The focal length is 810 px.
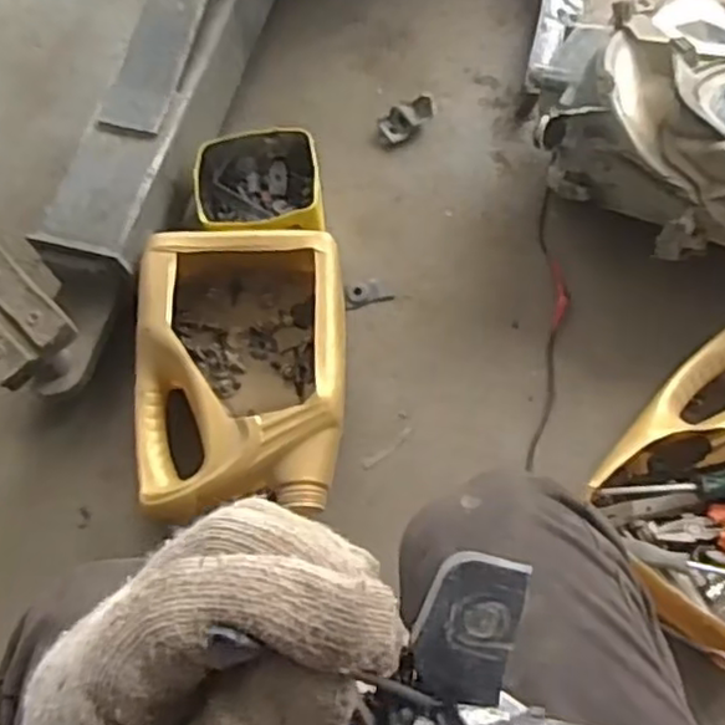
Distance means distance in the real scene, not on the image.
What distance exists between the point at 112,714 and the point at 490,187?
84.7cm

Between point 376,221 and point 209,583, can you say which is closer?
point 209,583

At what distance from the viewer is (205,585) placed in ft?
0.571

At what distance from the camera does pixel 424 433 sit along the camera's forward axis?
834 mm

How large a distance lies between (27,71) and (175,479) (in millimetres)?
621

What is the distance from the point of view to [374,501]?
2.636ft

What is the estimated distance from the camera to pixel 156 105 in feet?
2.863

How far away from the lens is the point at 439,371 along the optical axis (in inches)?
33.42

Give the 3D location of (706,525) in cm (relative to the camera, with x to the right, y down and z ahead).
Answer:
(32.4, 15.4, 76.0)

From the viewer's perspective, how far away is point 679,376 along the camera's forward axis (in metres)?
0.789

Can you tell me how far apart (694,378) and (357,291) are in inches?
14.36

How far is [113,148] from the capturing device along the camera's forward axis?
2.820 ft

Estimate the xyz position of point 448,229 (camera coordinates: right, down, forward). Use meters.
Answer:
(0.098, -0.152, 0.922)

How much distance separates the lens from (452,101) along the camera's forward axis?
1.022 metres

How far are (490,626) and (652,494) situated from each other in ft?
2.043

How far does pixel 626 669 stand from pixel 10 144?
3.142ft

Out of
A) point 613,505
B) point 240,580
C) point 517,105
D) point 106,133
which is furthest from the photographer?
point 517,105

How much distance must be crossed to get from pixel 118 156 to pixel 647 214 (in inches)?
22.24

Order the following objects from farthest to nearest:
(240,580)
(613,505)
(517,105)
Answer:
(517,105)
(613,505)
(240,580)

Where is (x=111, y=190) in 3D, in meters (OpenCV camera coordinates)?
(-0.264, -0.180, 0.846)

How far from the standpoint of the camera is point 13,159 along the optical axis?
1.022 meters

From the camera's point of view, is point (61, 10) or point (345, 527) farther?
point (61, 10)

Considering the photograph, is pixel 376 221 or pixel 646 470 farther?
pixel 376 221
